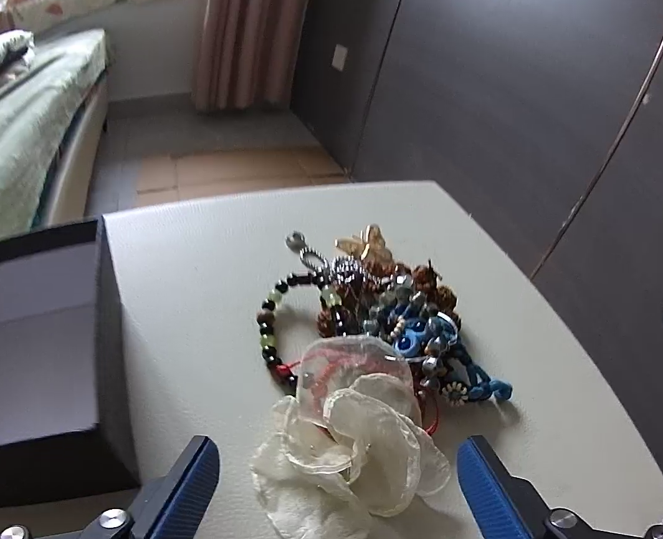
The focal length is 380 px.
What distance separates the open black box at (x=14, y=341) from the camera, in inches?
~6.3 inches.
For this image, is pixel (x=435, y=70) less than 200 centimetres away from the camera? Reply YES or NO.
YES.
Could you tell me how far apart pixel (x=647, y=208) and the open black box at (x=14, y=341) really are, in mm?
~723 millimetres.
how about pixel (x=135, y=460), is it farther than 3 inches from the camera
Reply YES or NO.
YES.
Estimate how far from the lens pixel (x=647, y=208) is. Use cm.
~43.3 centimetres.
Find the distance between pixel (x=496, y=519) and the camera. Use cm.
~7.0 centimetres.
